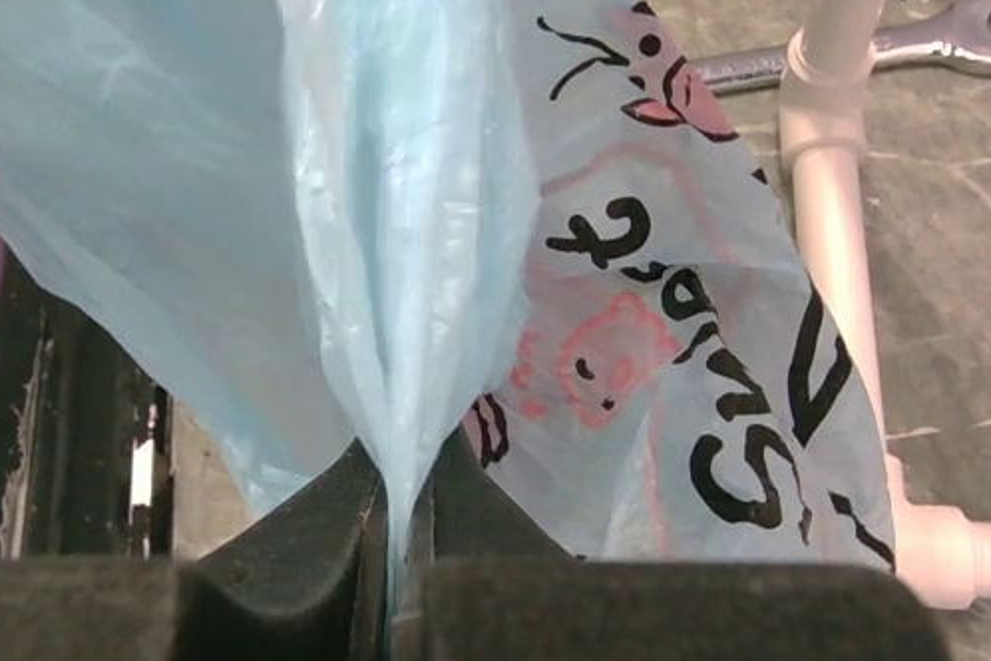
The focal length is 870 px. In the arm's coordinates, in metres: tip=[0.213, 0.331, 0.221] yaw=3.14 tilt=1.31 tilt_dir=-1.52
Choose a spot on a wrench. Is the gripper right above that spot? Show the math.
Wrench: at (948, 38)
Spot straight below the gripper: (418, 417)
Error right in the picture ≈ 0.192 m
Error up in the picture ≈ 0.224 m
Picture right, in the arm's axes = (cos(yaw), sin(yaw)) = (cos(3.14), sin(3.14)) = (-1.000, 0.002)
Picture up, in the arm's axes = (-sin(yaw), cos(yaw)) = (-0.002, -1.000)
Move = error right × picture right + error up × picture up = 0.192 × (-1.000, 0.002) + 0.224 × (-0.002, -1.000) = (-0.192, -0.224) m
New position = tip + move = (0.213, 0.331) + (-0.192, -0.224) = (0.021, 0.107) m
Length of the move = √((-0.192)² + (-0.224)²) = 0.295 m
Lined up (within 0.02 m)? 0.295 ≥ 0.02, so no
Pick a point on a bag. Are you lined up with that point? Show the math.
Bag: at (432, 102)
Spot straight below the gripper: (418, 417)
Error right in the picture ≈ 0.016 m
Error up in the picture ≈ 0.019 m
Picture right, in the arm's axes = (cos(yaw), sin(yaw)) = (cos(3.14), sin(3.14)) = (-1.000, 0.002)
Picture up, in the arm's axes = (-sin(yaw), cos(yaw)) = (-0.002, -1.000)
Move = error right × picture right + error up × picture up = 0.016 × (-1.000, 0.002) + 0.019 × (-0.002, -1.000) = (-0.016, -0.019) m
New position = tip + move = (0.213, 0.331) + (-0.016, -0.019) = (0.197, 0.312) m
Length of the move = √((-0.016)² + (-0.019)²) = 0.025 m
Lined up (within 0.02 m)? 0.025 ≥ 0.02, so no
